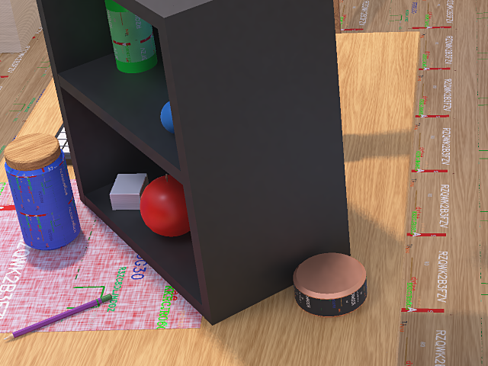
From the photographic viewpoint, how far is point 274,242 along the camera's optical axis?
131.9 centimetres

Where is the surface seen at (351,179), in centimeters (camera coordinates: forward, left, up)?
(154.5, -14.6, 0.5)

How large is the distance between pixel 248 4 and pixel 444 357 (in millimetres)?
1296

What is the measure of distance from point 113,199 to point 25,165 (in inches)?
5.62

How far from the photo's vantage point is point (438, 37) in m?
3.440

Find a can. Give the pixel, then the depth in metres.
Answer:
(330,284), 1.304 metres

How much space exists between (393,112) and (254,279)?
1.530 ft

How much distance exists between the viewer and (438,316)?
2.380 m

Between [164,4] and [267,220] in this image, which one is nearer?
[164,4]

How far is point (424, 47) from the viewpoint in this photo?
339.6cm

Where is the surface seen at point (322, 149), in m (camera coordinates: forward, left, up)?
(1.300, -0.089, 0.038)

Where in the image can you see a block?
(128,191)

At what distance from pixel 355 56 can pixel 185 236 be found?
54.7 centimetres

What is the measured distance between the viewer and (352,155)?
1595 mm

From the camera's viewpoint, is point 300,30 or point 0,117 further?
point 0,117

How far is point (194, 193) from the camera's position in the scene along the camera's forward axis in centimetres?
122.1

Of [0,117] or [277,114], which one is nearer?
[277,114]

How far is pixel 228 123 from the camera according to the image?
1.207 metres

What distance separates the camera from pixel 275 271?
52.76 inches
